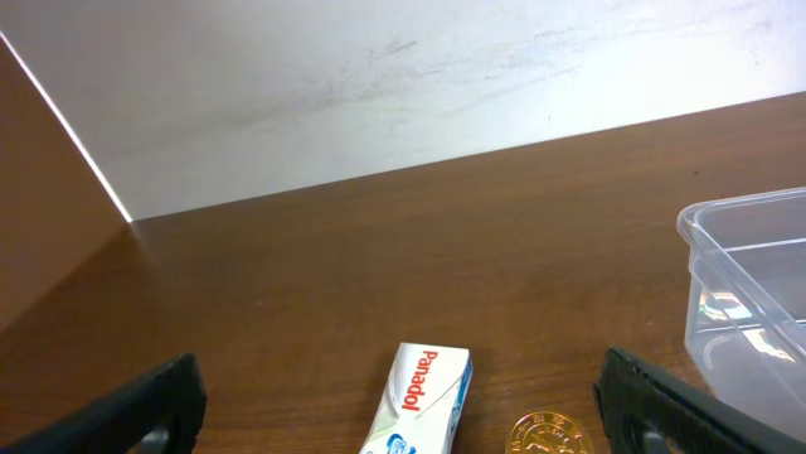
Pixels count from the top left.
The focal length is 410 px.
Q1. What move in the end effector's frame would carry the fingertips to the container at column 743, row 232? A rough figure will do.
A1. 0.19 m to the right, 0.03 m down, 0.13 m forward

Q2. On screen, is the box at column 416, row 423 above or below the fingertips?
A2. below

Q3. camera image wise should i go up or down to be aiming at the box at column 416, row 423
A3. down

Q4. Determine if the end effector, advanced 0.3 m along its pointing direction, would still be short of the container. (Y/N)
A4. N

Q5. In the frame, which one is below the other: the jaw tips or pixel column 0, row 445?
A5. pixel column 0, row 445

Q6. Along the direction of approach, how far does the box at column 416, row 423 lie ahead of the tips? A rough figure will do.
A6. around 0.09 m

